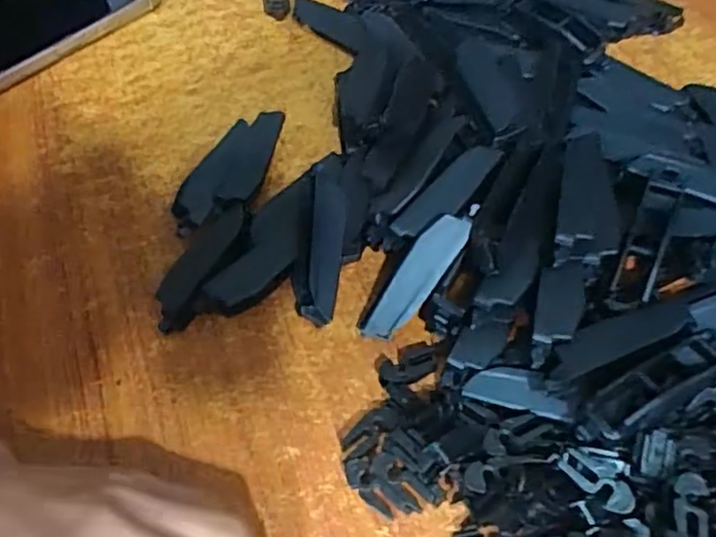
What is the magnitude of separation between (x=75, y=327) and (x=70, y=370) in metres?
0.02

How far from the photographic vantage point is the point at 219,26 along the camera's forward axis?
1.363 feet

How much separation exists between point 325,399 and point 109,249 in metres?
0.14

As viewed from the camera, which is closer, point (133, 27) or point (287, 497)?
point (287, 497)

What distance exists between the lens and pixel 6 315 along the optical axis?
11.93 inches

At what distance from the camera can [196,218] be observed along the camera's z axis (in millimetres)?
318

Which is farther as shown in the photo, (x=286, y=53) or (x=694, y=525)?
(x=286, y=53)

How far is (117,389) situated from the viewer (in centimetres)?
28.6

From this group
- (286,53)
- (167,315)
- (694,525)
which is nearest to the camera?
(694,525)

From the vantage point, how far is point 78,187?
1.131 feet

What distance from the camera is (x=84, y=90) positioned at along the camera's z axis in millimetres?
382

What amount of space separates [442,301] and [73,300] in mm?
178

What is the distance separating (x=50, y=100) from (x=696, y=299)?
36.7 cm

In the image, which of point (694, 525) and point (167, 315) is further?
point (167, 315)

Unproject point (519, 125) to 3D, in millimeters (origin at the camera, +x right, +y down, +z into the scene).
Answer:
(77, -69, 313)

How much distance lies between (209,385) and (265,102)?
0.584 feet

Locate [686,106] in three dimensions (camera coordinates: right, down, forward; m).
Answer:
(0.179, -0.089, 0.363)

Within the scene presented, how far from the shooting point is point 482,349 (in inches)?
11.12

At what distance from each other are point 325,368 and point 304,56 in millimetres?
209

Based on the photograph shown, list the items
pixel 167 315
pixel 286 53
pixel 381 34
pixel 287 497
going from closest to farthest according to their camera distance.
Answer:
pixel 287 497 < pixel 167 315 < pixel 381 34 < pixel 286 53

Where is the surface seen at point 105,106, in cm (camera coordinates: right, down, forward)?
(-15.4, -9.9, 37.6)

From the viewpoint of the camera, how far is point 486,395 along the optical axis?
0.28 metres

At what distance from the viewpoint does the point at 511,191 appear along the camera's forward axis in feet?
0.96
